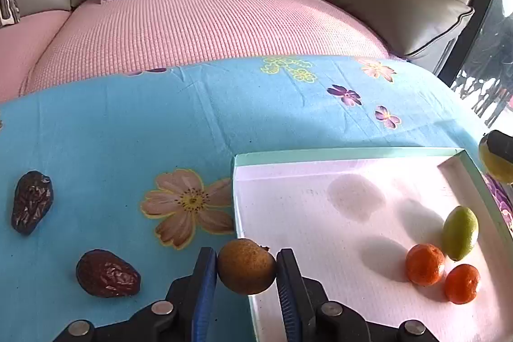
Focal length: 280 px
To put the small round brown-orange fruit @ (x=247, y=266) on the opposite side of the wrinkled dark date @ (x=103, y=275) in the camera's view, should it be moved right or left? Left.
A pointer held at the small round brown-orange fruit @ (x=247, y=266) should indicate the wrinkled dark date. Which way in the image does it aim horizontally, right or left? Left.
